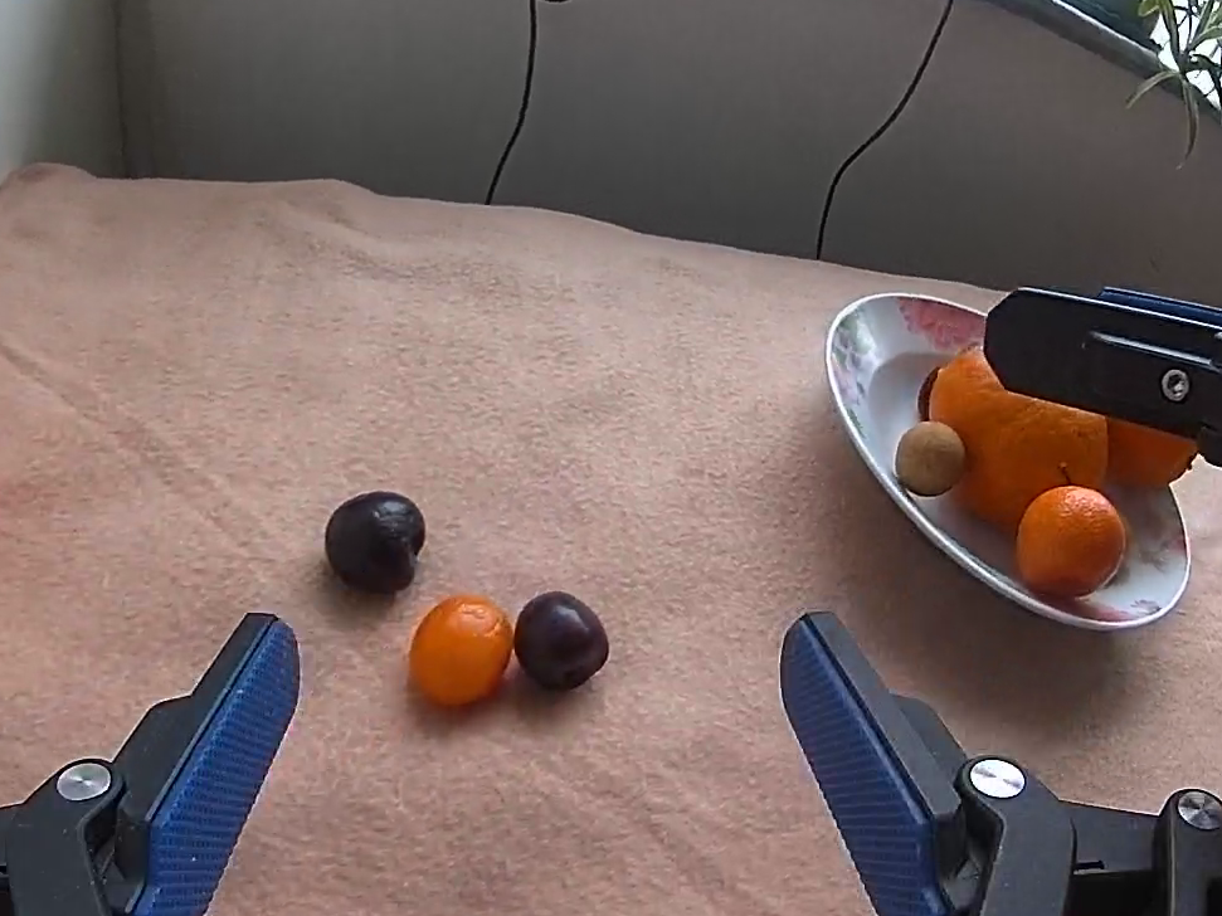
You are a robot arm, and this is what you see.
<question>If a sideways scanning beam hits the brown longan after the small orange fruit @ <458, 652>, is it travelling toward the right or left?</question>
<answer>Right.</answer>
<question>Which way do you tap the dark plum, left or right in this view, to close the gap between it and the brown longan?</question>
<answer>Right.</answer>
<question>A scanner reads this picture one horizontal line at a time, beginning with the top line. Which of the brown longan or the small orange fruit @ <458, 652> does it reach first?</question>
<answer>The brown longan.</answer>
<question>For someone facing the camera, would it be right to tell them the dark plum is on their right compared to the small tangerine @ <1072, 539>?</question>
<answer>Yes.</answer>
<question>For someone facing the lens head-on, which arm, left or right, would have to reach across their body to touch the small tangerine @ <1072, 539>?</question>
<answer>Right.</answer>
